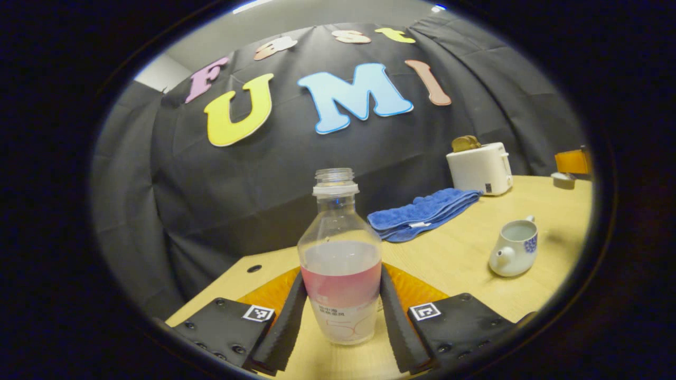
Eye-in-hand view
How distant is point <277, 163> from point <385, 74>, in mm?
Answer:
637 millimeters
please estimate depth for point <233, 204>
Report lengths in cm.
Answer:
55.9 centimeters
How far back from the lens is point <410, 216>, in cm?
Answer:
47.8 centimeters
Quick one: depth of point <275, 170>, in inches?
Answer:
21.9 inches
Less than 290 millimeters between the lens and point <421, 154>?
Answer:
No
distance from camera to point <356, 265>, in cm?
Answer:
9.8 centimeters
